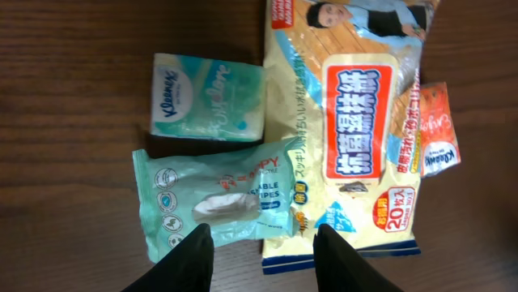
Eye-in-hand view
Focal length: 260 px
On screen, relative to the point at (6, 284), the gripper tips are higher.
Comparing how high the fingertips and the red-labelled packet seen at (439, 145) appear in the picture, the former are lower.
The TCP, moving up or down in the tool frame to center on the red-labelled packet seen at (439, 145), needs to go 24 millimetres down.
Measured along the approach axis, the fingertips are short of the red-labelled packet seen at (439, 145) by 127 millimetres.
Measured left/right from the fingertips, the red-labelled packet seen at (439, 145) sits 151 millimetres right.
